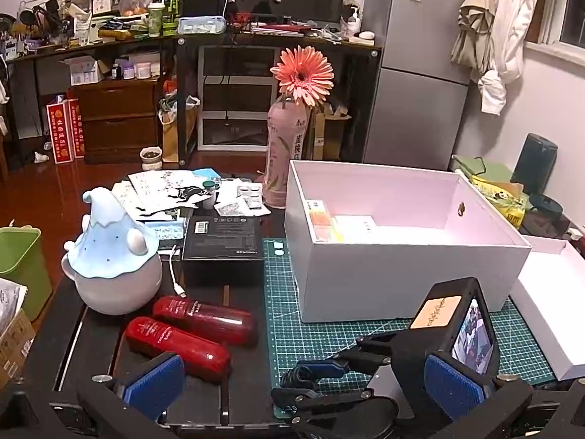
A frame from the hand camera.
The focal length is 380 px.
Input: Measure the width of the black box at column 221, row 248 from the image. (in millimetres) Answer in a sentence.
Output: The span of the black box at column 221, row 248 from edge to edge is 98 mm.
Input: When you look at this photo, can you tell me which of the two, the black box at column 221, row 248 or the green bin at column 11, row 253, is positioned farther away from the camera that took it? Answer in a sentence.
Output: Comparing how far the black box at column 221, row 248 and the green bin at column 11, row 253 are from the camera, the farther is the green bin.
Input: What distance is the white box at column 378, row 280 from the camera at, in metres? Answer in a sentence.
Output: The camera sees the white box at column 378, row 280 at a depth of 0.404 m.
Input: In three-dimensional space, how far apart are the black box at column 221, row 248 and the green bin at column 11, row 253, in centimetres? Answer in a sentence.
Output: Measured point to point, the black box at column 221, row 248 and the green bin at column 11, row 253 are 99.8 cm apart.
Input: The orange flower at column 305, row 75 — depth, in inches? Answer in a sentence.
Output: From the lens, the orange flower at column 305, row 75 is about 20.1 in away.
